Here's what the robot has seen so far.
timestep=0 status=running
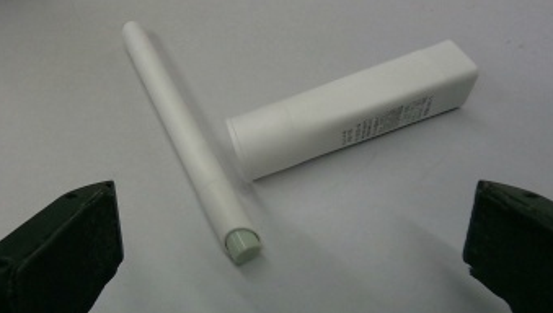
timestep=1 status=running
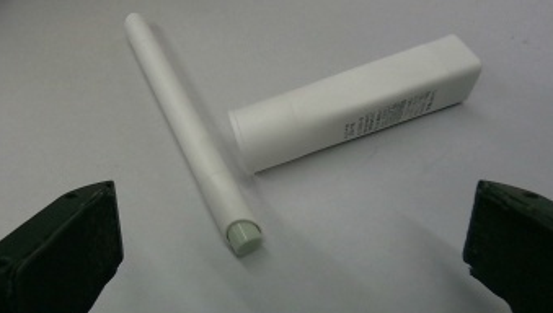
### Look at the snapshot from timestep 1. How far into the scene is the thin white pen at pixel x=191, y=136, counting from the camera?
13.9cm

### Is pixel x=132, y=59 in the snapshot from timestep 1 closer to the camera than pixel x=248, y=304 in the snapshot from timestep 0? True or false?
False

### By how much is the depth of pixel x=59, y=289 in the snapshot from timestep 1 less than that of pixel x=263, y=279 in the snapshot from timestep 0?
5.3cm

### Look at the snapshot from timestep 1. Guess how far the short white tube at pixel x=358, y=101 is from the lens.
12.3cm

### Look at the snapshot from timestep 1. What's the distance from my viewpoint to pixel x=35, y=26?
21.7cm

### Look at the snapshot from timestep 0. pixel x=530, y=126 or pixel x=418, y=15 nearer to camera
Pixel x=530, y=126

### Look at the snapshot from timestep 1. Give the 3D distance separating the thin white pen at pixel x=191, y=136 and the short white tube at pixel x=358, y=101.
6.4cm

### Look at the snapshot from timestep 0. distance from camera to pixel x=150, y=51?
17.4cm

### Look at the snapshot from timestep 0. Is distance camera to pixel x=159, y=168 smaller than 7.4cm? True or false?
False

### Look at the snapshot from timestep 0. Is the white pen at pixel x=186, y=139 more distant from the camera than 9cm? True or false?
True

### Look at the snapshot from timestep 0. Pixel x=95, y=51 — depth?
19.7cm

